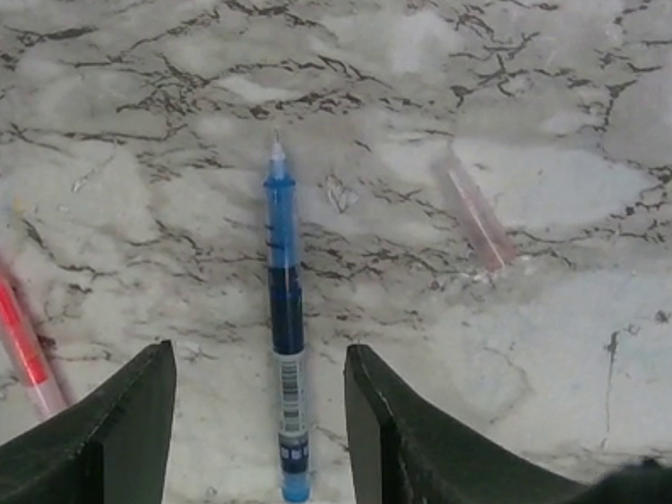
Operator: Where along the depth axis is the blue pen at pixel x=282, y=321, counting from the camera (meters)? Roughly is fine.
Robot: 0.20 meters
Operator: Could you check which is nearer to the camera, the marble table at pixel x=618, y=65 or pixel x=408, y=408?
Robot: pixel x=408, y=408
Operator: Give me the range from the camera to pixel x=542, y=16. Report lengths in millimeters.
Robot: 178 millimeters
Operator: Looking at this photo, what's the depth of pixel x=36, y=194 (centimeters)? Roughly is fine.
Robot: 19 centimeters
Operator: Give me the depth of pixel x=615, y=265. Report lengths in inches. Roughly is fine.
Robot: 8 inches
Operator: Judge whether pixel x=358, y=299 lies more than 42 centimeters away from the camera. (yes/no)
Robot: no
